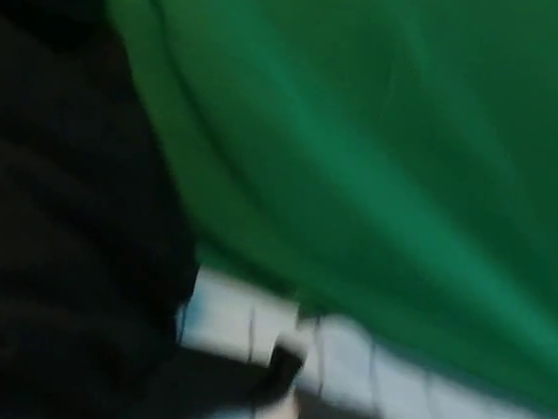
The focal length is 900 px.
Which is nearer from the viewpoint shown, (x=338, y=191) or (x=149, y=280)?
(x=149, y=280)

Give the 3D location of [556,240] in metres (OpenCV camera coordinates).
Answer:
(0.181, 0.020, 0.583)

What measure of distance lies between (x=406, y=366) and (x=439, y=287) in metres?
0.105

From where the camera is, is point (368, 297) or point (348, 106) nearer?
point (348, 106)

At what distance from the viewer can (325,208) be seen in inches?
23.80

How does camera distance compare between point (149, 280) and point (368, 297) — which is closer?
point (149, 280)

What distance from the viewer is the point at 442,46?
21.31 inches

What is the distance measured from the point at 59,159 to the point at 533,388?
0.389 meters

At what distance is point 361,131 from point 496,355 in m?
0.203

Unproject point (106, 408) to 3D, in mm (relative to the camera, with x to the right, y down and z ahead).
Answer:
(-82, 94, 436)

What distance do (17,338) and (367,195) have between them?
276mm

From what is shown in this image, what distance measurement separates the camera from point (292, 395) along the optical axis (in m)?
0.584

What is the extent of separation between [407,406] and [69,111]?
1.045 ft

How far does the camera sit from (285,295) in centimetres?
67.9

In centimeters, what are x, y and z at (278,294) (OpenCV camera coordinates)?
(0.0, 6.4, 68.1)

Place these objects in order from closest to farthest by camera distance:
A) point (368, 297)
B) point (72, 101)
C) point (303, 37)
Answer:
point (72, 101)
point (303, 37)
point (368, 297)

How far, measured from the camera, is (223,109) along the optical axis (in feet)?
1.926

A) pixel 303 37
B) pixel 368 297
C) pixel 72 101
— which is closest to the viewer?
pixel 72 101

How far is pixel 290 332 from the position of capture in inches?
25.84

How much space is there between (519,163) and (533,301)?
10.5 cm

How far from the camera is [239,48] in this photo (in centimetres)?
56.6

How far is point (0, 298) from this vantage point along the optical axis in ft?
1.296

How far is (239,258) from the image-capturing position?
0.667 m
